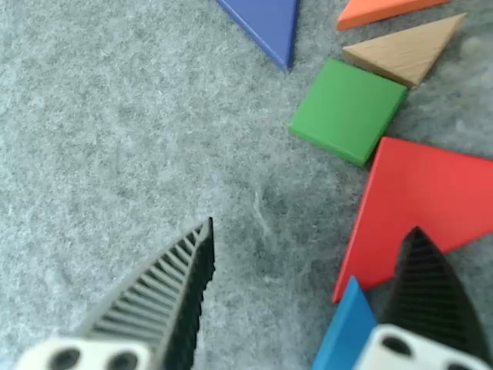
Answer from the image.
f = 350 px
Operator: At which pixel can you see a red triangle, and how far away, in mm?
Robot: 431,209, 127 millimeters
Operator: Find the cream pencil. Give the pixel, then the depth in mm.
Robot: I can't tell, because I don't see any cream pencil.
Operator: Where in the image can you see the green square?
Robot: 350,108
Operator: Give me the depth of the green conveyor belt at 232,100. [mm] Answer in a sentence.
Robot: I don't see any green conveyor belt in this image.
